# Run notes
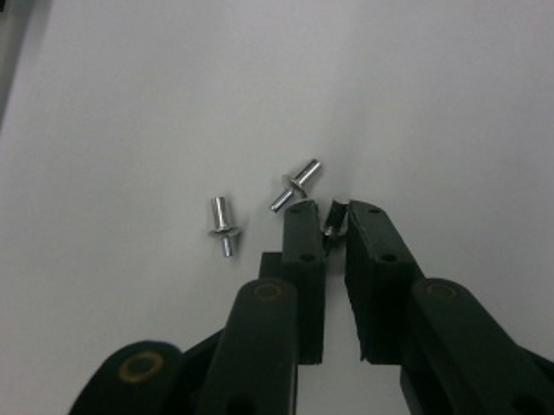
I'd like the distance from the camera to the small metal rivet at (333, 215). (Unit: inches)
4.1 in.

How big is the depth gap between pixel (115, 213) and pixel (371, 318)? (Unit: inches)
1.6 in.

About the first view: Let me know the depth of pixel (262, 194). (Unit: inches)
4.4 in.

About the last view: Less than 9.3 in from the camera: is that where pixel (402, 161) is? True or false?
True.

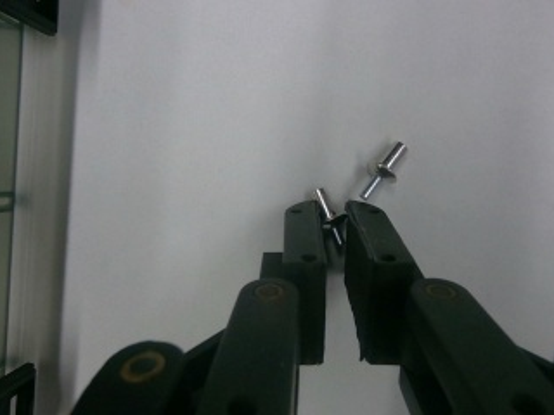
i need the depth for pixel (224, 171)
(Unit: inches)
4.3 in.

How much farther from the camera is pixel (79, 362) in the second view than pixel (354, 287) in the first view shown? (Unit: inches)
1.2 in.

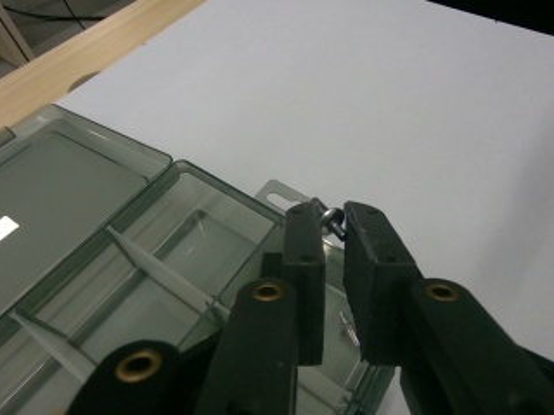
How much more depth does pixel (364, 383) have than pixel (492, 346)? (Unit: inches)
3.2 in.

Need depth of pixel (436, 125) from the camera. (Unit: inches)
10.1 in.

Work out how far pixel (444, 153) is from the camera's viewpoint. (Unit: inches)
9.5 in.

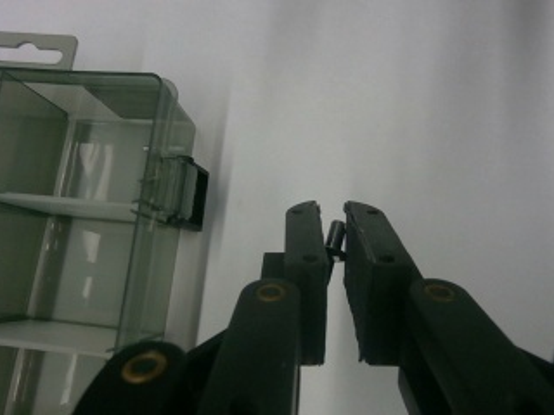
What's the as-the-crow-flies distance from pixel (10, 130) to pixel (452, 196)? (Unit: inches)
7.1 in.

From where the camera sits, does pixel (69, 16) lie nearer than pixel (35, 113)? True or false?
False.

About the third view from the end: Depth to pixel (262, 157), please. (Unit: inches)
4.3 in.

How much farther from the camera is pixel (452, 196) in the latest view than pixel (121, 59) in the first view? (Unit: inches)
1.7 in.

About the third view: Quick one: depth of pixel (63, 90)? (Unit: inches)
12.9 in.

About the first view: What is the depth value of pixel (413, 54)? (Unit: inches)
4.3 in.

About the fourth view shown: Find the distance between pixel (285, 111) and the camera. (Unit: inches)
6.9 in.

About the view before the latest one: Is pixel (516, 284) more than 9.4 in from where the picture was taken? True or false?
False.

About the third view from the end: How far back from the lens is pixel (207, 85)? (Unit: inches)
4.3 in.

